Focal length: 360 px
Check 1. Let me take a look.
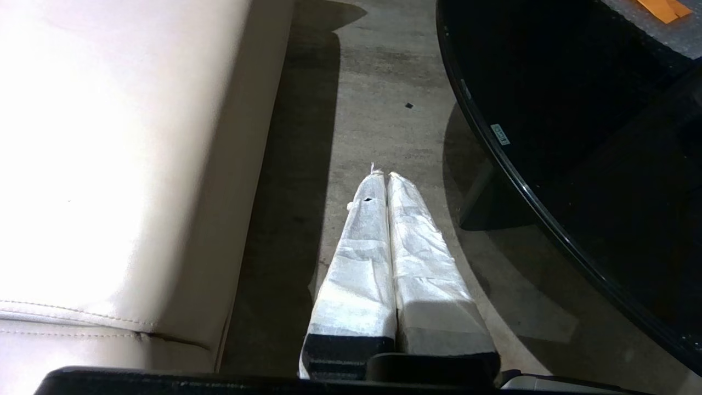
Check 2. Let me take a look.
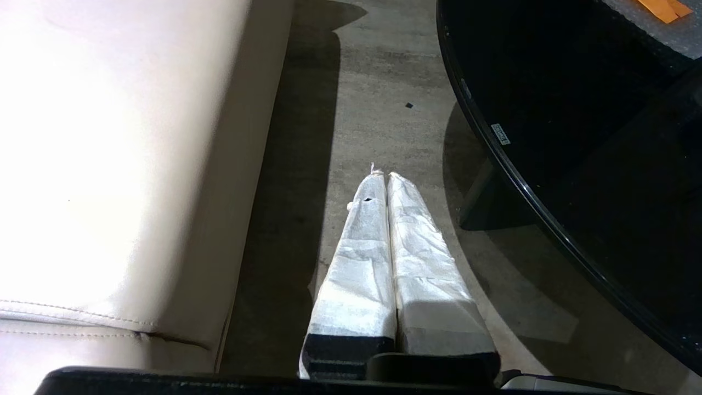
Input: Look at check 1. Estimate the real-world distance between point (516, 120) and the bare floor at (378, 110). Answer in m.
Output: Best guess: 0.592 metres.
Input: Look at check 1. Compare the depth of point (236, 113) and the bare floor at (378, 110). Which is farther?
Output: The bare floor at (378, 110) is further.
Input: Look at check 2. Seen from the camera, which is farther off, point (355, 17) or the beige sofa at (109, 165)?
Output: Point (355, 17) is more distant.
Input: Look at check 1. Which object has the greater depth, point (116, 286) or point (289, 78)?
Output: Point (289, 78) is farther.
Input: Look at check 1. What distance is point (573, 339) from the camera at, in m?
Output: Approximately 0.705 metres.
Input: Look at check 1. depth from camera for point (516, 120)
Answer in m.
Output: That's 0.373 metres.
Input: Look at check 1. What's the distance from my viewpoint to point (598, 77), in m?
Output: 0.418 metres from the camera.
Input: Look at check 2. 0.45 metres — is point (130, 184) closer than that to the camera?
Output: yes
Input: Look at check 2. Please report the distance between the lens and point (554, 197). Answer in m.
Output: It's roughly 0.334 metres from the lens.
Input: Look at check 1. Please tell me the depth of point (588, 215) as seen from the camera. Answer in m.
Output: Around 0.329 metres.
